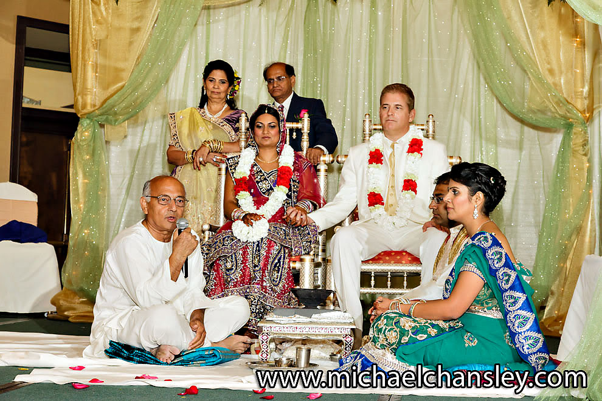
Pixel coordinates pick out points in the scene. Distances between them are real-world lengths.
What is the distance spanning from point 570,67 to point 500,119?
2.44 feet

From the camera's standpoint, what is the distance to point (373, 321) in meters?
3.22

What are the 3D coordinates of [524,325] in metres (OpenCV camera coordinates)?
(0.99, 0.55, 2.87)

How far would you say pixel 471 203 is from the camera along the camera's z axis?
3074 mm

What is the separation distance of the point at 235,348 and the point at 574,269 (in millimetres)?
2660

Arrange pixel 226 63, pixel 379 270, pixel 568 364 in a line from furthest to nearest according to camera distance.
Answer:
pixel 226 63 > pixel 379 270 > pixel 568 364

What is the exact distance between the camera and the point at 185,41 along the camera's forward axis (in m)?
5.59

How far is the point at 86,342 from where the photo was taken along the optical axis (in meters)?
4.05

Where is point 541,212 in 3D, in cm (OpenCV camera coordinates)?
(200, 10, 541)

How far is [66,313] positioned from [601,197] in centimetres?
412

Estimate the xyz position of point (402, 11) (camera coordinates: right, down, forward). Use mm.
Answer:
(918, -1712, 5895)

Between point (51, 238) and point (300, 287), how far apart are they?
624cm

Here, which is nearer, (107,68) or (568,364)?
(568,364)

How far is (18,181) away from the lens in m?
8.50

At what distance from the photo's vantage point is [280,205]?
4.61 meters

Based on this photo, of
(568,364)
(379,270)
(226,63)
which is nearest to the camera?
(568,364)

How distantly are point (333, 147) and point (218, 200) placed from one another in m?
0.98

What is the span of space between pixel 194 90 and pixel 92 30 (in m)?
1.02

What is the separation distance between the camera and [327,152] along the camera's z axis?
501cm

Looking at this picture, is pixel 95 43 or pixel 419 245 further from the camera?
pixel 95 43

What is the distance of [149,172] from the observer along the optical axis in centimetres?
577

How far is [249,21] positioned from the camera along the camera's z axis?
6.14 metres
